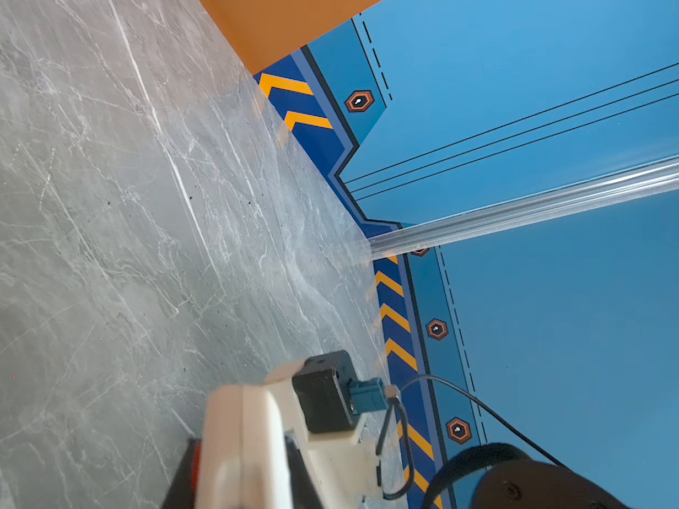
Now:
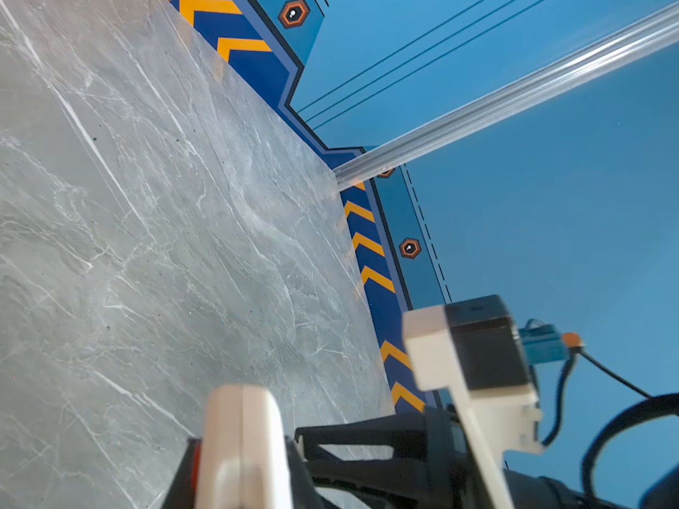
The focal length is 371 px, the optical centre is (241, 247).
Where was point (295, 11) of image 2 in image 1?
[360, 100]
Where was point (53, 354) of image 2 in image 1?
[144, 388]
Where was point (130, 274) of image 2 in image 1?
[205, 322]
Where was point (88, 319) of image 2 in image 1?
[171, 359]
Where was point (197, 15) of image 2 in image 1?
[273, 90]
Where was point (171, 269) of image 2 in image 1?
[234, 321]
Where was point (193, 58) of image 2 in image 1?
[266, 128]
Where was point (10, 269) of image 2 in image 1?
[123, 307]
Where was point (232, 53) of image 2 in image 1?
[296, 125]
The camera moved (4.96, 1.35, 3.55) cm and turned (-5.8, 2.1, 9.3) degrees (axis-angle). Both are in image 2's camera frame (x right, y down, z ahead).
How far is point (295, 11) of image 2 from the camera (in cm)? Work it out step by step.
In image 1: (360, 100)
Lens distortion: small, but non-square pixels can throw off triangulation
Estimated depth: about 54.4 cm
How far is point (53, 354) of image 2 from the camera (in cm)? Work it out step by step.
In image 1: (144, 388)
Lens distortion: small, but non-square pixels can throw off triangulation
Estimated depth: about 21.8 cm
